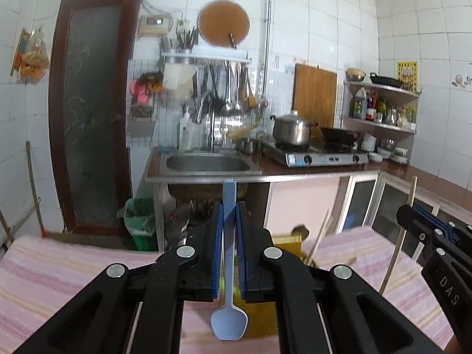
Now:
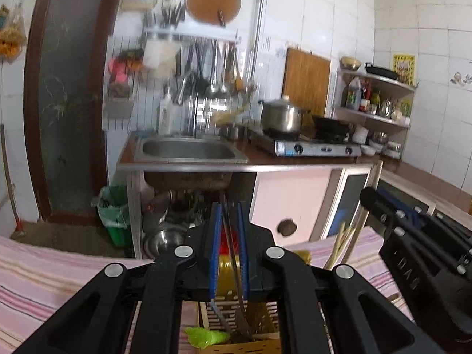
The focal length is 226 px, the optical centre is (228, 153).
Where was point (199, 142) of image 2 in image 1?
[217, 156]
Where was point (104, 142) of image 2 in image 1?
[128, 157]
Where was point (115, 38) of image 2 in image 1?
[135, 61]
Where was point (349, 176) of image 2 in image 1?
[357, 182]
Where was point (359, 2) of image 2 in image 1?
[361, 12]
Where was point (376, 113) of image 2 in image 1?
[382, 121]
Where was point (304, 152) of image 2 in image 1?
[313, 162]
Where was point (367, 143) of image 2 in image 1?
[375, 150]
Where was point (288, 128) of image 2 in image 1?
[297, 140]
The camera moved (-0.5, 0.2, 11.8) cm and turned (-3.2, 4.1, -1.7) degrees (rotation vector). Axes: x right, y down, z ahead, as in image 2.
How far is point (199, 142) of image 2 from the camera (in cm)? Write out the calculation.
Same point in image 1: (217, 156)
Lens distortion: small
Corrected for the turn = (217, 156) rotated by (3.2, -4.1, 1.7) degrees = (201, 143)
Disparity in x = 201 - 199 = 2 px, too small to triangulate
Depth ~ 125.2 cm
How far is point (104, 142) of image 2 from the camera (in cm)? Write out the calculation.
Same point in image 1: (128, 157)
Lens distortion: too large to triangulate
Depth ~ 131.2 cm
